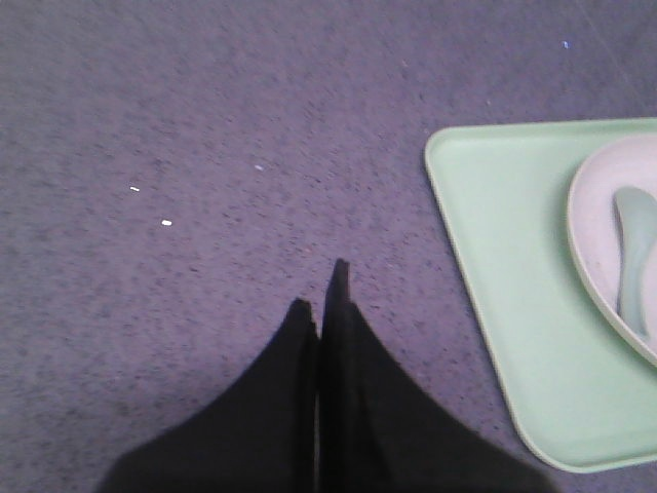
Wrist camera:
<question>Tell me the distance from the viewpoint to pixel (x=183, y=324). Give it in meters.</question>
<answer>0.329 m</answer>
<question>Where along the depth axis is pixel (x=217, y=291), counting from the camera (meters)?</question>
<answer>0.345 m</answer>
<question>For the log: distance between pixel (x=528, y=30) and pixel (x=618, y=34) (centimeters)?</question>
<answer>10.8 cm</answer>
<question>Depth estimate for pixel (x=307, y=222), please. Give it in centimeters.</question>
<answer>38.4 cm</answer>
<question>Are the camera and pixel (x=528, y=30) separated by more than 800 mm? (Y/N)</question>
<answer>N</answer>
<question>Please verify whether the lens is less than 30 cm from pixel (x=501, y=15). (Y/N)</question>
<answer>N</answer>
